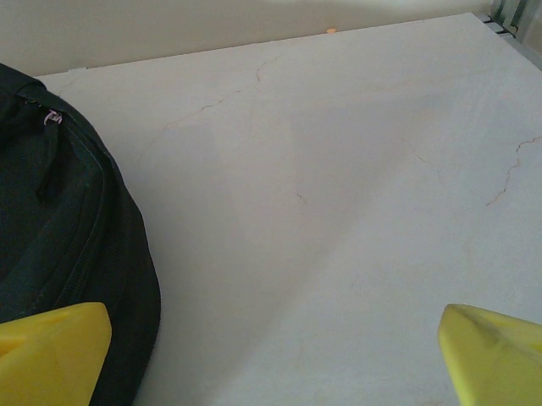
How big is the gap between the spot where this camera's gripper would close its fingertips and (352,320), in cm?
8.4

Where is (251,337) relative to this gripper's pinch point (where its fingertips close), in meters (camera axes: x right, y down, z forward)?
(-0.010, 0.033, 0.070)

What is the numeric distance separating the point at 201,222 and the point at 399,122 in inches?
6.78

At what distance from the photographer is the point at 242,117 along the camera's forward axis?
0.291m

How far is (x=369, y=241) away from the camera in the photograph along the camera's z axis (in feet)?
0.633

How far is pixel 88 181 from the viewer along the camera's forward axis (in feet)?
0.527

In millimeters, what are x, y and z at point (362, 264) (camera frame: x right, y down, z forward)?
(52, 34, 184)

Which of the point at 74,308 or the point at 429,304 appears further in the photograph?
the point at 429,304

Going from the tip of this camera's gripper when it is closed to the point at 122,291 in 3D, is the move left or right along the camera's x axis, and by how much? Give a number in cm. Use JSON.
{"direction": "left", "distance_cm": 6.9}

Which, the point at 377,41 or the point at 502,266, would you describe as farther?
the point at 377,41

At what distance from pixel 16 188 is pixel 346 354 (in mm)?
194

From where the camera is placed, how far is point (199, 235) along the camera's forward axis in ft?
0.685

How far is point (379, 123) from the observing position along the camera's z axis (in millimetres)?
264

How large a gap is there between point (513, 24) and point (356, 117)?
0.258m

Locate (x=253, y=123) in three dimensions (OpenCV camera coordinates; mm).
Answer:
(-13, -67, 282)

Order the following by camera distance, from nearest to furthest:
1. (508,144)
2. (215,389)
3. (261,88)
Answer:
(215,389)
(508,144)
(261,88)

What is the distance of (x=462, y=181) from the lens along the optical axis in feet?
0.706

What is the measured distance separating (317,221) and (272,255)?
0.036 m

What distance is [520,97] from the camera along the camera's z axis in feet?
0.874

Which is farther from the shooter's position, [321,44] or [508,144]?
[321,44]

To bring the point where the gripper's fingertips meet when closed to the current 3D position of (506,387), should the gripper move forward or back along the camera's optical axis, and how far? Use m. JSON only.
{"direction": "back", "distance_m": 0.025}

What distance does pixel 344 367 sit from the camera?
5.91 inches

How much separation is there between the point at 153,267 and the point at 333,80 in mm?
236

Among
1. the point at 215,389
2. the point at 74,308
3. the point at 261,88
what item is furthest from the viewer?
the point at 261,88

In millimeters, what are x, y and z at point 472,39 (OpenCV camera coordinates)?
(209, -169, 340)

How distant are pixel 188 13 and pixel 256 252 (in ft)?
1.074

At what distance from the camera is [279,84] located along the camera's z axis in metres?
0.322
